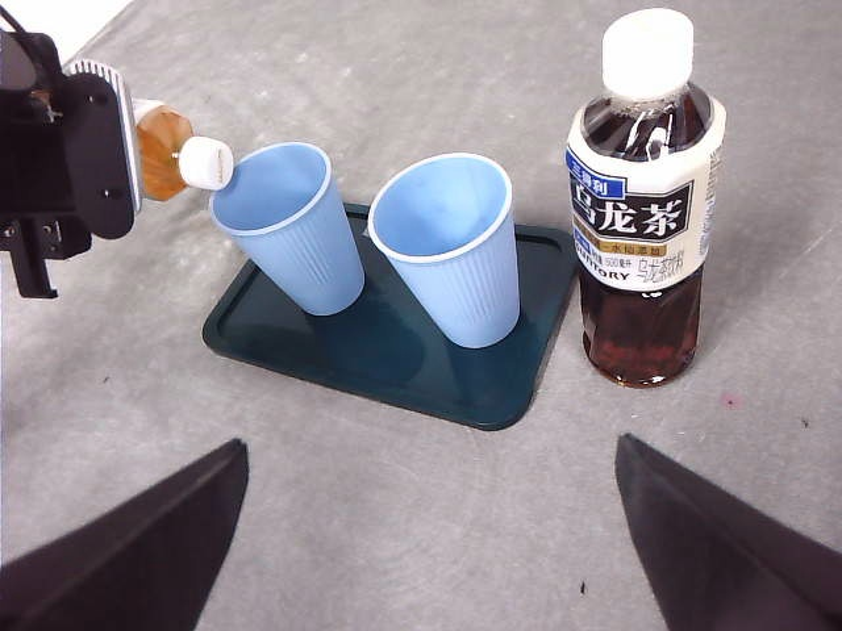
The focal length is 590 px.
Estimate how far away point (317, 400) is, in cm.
41.0
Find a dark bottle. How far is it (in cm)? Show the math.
Location: (643, 224)
Opposite edges: (570, 187), (713, 205)
Span in the image = √((713 - 570)² + (205 - 187)²) = 144 px
Actual span ≈ 5.8 cm
Distance from the camera = focal length · actual span / span in the image = 590 · 5.8 / 144 = 23.8 cm
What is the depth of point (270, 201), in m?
0.419
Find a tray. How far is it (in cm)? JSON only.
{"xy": [396, 376], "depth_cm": 40.0}
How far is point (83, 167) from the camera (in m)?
0.292
